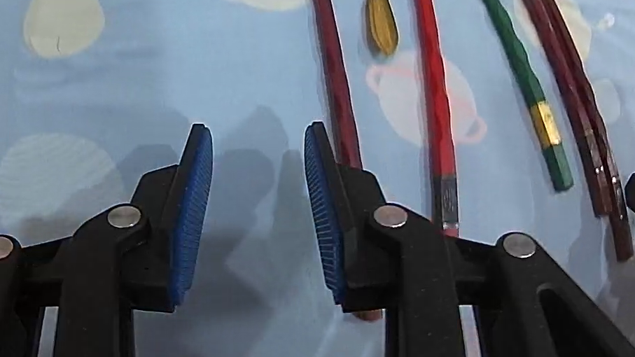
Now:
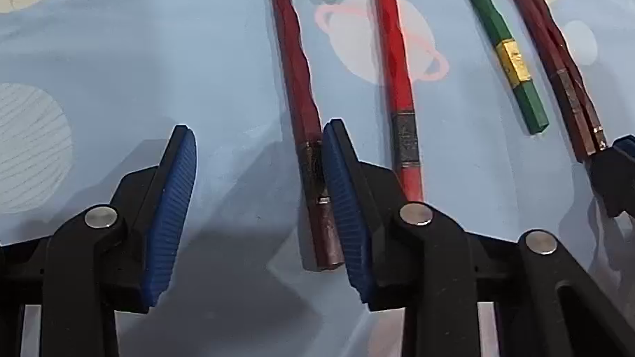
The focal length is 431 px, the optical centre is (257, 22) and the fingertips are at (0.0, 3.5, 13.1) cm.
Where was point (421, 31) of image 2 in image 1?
[464, 93]
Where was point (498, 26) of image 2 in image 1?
[533, 87]
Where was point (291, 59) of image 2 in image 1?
[340, 121]
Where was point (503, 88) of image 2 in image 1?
[535, 150]
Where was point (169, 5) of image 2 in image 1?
[223, 61]
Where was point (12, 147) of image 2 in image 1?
[64, 199]
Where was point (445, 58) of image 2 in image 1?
[485, 121]
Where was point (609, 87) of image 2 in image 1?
[630, 142]
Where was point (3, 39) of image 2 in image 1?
[50, 86]
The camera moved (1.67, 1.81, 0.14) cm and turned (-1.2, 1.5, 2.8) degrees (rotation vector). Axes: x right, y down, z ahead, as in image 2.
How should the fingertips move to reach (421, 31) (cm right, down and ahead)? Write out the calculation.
Same point in image 1: (464, 93)
Lens distortion: too large to triangulate
Estimated depth ≈ 16.1 cm
Right of the camera ≈ 6.5 cm
Down from the camera ≈ 0.4 cm
Offset = (right, down, depth) − fingertips = (6.5, 0.4, 16.1) − (0.0, 3.5, 13.1) = (6.5, -3.1, 3.0) cm
Would closing now pinch that exact spot? no
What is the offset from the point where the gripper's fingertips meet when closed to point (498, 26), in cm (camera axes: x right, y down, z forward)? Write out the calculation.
Same point in image 1: (533, 87)
Lens distortion: too large to triangulate
Estimated depth ≈ 16.0 cm
Right of the camera ≈ 10.0 cm
Down from the camera ≈ 0.2 cm
Offset = (right, down, depth) − fingertips = (10.0, 0.2, 16.0) − (0.0, 3.5, 13.1) = (10.0, -3.3, 2.9) cm
Would closing now pinch that exact spot? no
